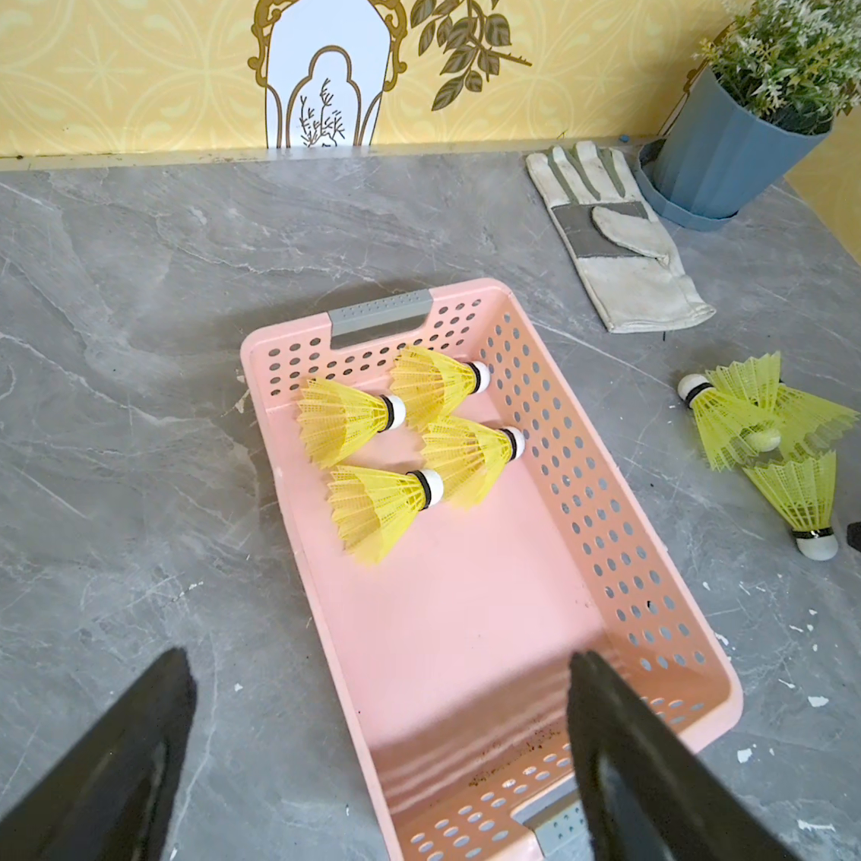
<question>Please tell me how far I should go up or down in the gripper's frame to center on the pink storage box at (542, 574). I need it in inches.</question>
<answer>7.7 in down</answer>
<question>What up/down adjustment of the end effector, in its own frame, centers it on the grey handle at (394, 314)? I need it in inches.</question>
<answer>1.3 in down</answer>
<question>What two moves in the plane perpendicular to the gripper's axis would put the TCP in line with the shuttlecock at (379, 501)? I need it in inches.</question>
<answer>0.2 in right, then 4.6 in down</answer>
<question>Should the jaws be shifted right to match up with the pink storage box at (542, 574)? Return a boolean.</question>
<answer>True</answer>
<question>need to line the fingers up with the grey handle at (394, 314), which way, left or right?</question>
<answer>Right</answer>
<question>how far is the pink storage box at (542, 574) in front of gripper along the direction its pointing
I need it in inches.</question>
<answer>8.5 in</answer>
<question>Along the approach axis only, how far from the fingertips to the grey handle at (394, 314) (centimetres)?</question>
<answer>29.0 cm</answer>
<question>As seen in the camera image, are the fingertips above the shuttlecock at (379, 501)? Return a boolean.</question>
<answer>False</answer>
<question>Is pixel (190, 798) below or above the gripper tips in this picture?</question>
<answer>Below</answer>
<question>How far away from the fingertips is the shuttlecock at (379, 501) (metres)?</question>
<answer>0.228 m</answer>
